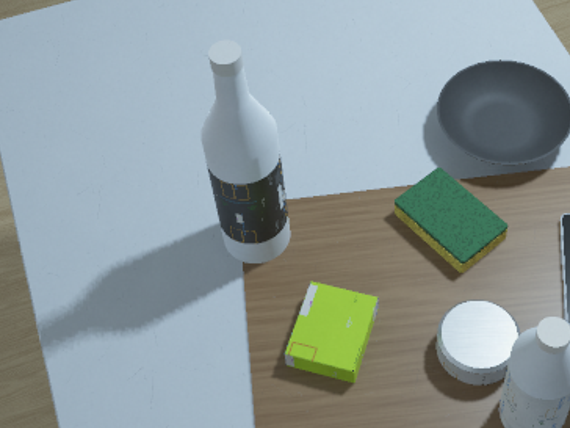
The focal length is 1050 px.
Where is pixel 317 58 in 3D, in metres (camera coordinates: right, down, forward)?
(0.042, -0.200, 1.346)

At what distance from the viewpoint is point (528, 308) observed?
111.6 centimetres

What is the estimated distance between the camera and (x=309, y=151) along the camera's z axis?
1.261 metres

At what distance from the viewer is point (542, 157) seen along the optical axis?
118.5 cm

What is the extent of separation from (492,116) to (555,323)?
408 mm

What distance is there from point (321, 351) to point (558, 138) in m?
0.388

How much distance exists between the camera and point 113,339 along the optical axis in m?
1.137

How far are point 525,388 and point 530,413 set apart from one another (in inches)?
1.74

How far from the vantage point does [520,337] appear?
3.147 feet

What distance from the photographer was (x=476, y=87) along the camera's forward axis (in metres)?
1.277

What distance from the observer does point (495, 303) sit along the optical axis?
1.087 m

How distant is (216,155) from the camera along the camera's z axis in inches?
40.33

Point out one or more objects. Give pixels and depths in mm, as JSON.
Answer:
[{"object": "bottle", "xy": [245, 163], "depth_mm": 1024}, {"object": "box", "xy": [332, 331], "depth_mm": 1088}, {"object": "sponge", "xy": [450, 220], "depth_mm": 1155}]

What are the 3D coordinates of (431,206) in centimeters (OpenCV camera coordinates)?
(16.4, -0.9, 116.8)
